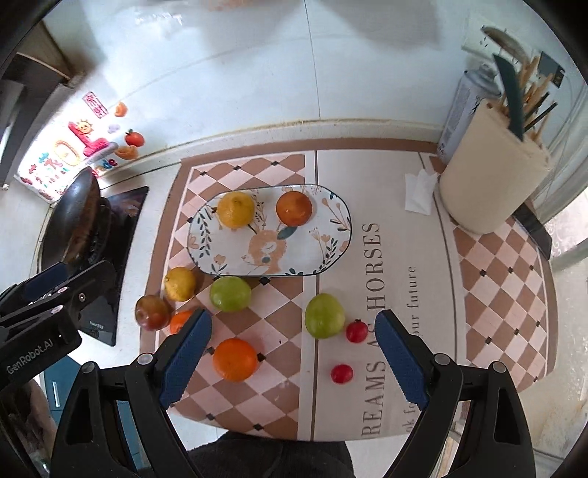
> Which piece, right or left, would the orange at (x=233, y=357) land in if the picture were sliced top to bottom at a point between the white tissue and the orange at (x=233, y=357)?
left
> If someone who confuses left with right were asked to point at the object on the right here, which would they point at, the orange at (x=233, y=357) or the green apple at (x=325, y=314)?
the orange
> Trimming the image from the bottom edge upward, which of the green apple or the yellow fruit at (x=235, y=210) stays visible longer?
the yellow fruit
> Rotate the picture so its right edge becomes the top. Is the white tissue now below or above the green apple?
above
